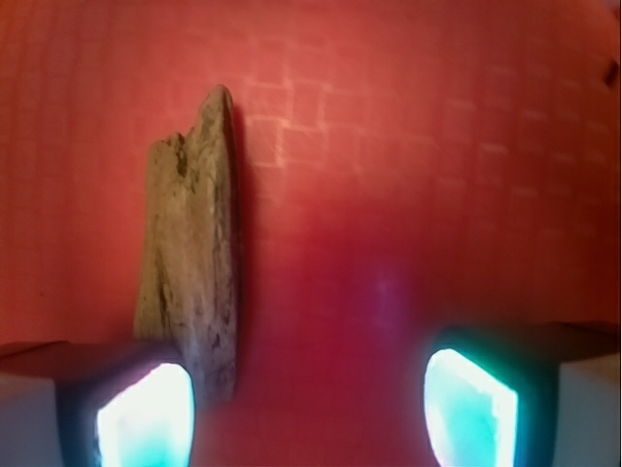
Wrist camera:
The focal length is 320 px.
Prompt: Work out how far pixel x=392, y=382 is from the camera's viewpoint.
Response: ~76 millimetres

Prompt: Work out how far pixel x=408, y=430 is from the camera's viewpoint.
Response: ~77 millimetres

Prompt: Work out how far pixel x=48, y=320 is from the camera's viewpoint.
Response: ~75 millimetres

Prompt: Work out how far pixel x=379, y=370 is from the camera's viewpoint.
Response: ~76 millimetres

